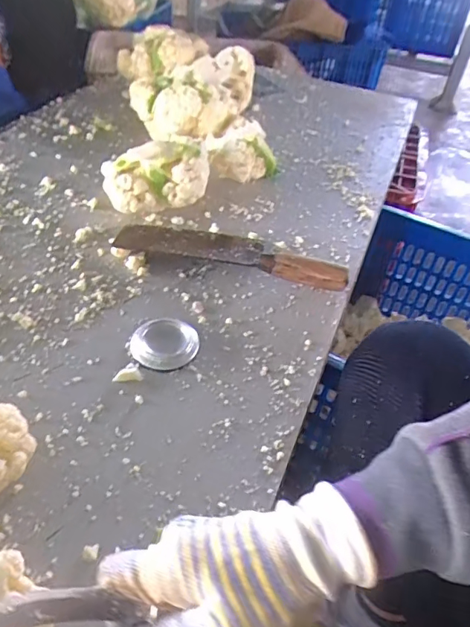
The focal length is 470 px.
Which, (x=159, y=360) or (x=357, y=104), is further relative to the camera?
(x=357, y=104)

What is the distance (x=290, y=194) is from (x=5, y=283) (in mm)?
392

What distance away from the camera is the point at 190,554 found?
233 mm

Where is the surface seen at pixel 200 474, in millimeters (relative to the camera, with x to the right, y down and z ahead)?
(-27, 125, 368)

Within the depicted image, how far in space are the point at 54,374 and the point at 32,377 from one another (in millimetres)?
19

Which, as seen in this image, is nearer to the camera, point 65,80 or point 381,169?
point 381,169

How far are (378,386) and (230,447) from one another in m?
0.13

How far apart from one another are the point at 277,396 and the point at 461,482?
202 millimetres

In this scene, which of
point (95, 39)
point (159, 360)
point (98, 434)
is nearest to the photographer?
point (98, 434)

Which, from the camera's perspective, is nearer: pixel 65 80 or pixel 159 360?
pixel 159 360

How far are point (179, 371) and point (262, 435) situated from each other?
0.322 feet

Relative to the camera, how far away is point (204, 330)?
18.77 inches

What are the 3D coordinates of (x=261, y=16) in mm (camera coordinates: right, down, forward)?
(77, -869, 1386)

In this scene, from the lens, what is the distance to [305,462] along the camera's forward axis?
0.66 m

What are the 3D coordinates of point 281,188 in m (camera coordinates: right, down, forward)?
(0.067, -0.179, 0.680)

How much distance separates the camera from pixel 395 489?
9.98 inches

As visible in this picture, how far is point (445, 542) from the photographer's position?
24.1cm

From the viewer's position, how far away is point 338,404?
1.231 ft

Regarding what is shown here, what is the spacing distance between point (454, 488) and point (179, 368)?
261mm

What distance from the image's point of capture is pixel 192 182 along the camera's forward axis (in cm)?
57.6

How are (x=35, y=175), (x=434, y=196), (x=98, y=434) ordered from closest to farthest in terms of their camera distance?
1. (x=98, y=434)
2. (x=35, y=175)
3. (x=434, y=196)

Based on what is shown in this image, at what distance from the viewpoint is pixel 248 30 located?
1.60 metres

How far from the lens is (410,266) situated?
2.531 feet
